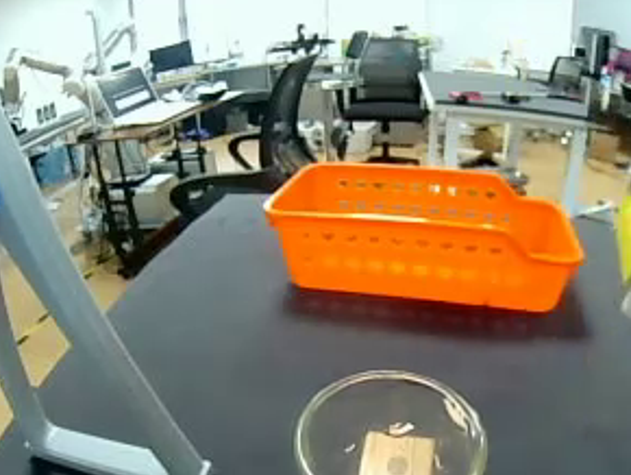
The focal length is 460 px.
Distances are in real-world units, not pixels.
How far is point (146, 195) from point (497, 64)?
9.038 ft

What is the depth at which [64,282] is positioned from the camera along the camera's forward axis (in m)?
0.20

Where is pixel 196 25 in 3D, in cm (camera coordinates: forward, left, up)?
(536.7, 154.5, 278.6)

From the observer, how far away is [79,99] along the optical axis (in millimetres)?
2395

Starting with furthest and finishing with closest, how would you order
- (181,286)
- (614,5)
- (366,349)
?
(614,5)
(181,286)
(366,349)

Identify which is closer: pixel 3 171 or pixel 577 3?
pixel 3 171

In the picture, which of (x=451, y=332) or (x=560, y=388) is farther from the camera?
(x=451, y=332)

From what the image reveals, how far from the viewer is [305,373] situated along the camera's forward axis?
349mm

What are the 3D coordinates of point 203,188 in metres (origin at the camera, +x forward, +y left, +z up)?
(1.372, 0.336, 0.158)

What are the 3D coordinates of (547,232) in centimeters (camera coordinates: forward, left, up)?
(46.8, -25.2, 1.6)

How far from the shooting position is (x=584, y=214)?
7.116ft

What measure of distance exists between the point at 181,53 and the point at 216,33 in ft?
1.61

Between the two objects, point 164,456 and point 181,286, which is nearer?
point 164,456

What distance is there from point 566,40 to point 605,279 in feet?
16.32

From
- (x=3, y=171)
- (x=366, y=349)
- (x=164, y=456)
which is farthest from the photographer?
(x=366, y=349)

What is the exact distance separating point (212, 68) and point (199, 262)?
5051 mm

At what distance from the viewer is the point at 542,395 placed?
30.2 centimetres

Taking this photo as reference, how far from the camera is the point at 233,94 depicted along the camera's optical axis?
2206mm

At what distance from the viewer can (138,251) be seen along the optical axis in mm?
2234

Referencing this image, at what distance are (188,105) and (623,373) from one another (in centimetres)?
201.1

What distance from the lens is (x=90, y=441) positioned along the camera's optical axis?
0.28 metres

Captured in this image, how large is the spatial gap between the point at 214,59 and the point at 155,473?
5.83m

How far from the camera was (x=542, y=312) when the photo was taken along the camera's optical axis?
1.308 feet
